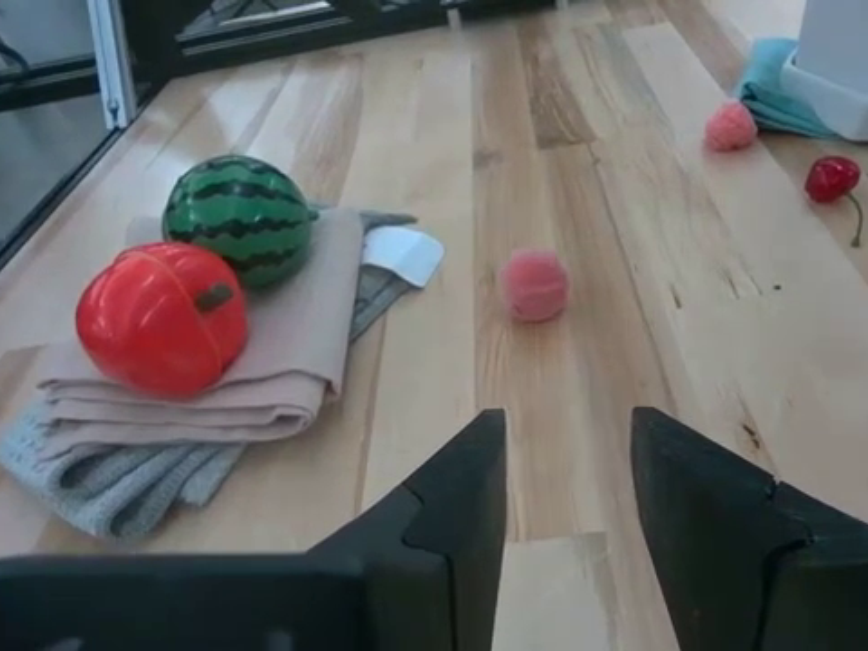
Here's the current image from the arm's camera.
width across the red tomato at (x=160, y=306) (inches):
2.3
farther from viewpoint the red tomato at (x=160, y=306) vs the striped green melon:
striped green melon
